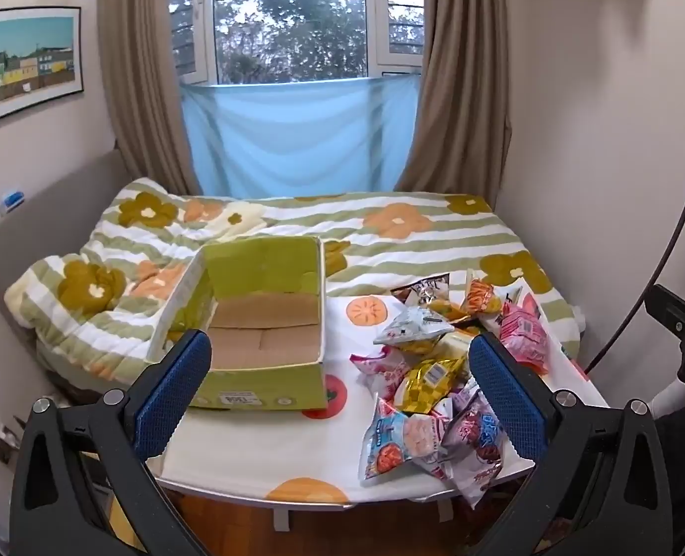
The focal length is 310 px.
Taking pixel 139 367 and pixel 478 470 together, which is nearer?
pixel 478 470

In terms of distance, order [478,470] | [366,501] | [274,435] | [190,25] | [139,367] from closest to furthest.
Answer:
[478,470]
[366,501]
[274,435]
[139,367]
[190,25]

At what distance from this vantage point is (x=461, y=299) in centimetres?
60.4

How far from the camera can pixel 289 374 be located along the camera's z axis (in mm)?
351

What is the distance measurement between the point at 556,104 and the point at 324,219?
43.46 inches

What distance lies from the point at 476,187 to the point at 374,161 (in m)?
0.595

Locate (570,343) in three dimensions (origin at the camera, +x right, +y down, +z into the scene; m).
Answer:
(0.640, 0.204, 0.678)

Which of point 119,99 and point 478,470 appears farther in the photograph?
point 119,99

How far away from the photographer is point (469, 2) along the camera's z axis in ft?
2.945

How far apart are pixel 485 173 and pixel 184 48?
1.826 meters

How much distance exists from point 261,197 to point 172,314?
1.412 metres

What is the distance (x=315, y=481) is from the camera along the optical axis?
1.088 feet

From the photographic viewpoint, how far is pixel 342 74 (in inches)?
53.11

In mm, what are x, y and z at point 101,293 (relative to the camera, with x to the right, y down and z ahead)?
(-827, 78, 814)

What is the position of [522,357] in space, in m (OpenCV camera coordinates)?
(0.293, 0.138, 0.427)

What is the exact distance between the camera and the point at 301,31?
3.918 ft

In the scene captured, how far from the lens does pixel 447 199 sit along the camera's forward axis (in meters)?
1.406

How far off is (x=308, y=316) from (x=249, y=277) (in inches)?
6.00

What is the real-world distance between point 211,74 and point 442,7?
1.250 m

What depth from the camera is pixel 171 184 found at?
1473 mm

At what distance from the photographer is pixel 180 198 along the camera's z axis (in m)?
1.365

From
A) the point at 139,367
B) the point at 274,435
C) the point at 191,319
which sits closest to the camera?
the point at 274,435

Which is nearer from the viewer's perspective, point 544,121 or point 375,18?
point 544,121
